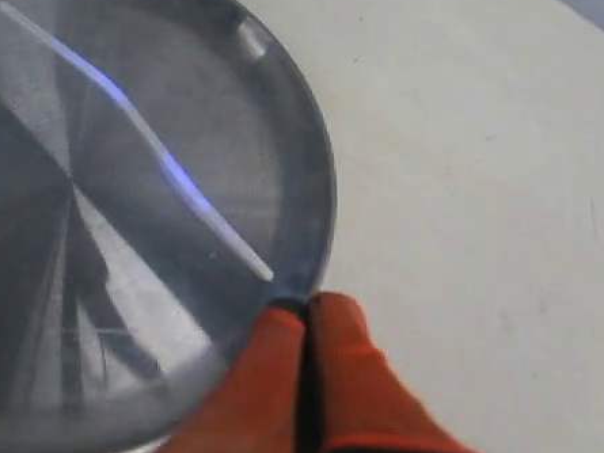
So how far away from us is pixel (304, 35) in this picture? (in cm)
39.1 cm
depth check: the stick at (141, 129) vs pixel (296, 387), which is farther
the stick at (141, 129)
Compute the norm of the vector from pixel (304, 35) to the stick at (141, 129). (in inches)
4.6 in
